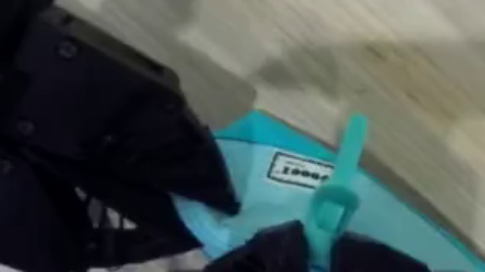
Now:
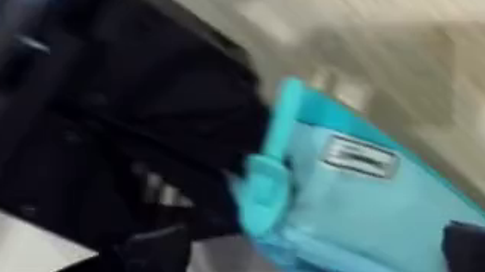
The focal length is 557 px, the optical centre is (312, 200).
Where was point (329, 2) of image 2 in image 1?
[265, 28]
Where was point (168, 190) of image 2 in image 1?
[110, 214]
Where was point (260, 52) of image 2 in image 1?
[202, 78]
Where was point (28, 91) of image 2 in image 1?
out of view
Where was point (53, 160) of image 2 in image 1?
out of view
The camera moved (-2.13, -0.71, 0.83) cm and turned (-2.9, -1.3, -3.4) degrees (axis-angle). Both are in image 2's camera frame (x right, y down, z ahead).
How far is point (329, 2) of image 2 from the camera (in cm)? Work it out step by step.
In image 1: (265, 28)
Lens distortion: small
Without the rotation = (265, 28) rotated by (2.9, 1.3, 3.4) degrees = (288, -5)
Parallax in x = 288 − 329 = -41 px
Pixels from centre = 288 − 312 = -24 px
Depth = (focal length × move right − pixels from centre × move ahead) ÷ parallax = (557 × (-2.13) − (-24) × 0.83) ÷ (-41) = (-1186.41 − (-19.92)) ÷ (-41) = -1166.49 ÷ (-41) = 28.5 cm
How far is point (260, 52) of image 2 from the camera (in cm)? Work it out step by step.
In image 1: (202, 78)
Lens distortion: small
Without the rotation = (202, 78) rotated by (2.9, 1.3, 3.4) degrees = (222, 43)
Parallax in x = 222 − 260 = -38 px
Pixels from centre = 222 − 312 = -90 px
Depth = (focal length × move right − pixels from centre × move ahead) ÷ parallax = (557 × (-2.13) − (-90) × 0.83) ÷ (-38) = (-1186.41 − (-74.7)) ÷ (-38) = -1111.71 ÷ (-38) = 29.3 cm
